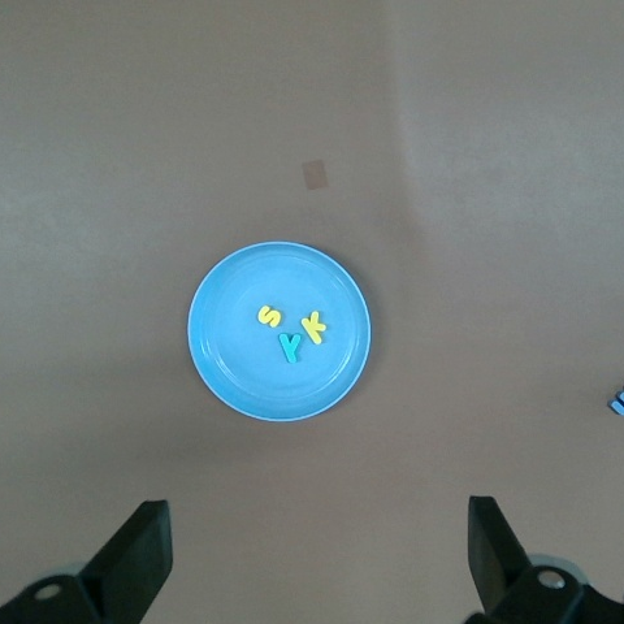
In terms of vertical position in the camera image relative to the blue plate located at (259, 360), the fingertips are further down.
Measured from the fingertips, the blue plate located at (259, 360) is 16.3 in away.
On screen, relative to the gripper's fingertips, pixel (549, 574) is lower.
